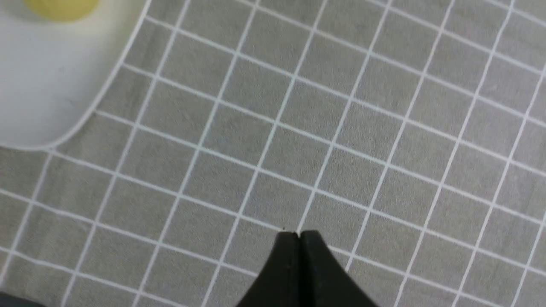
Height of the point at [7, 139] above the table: 1.9 cm.
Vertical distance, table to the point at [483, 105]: 0.0 cm.
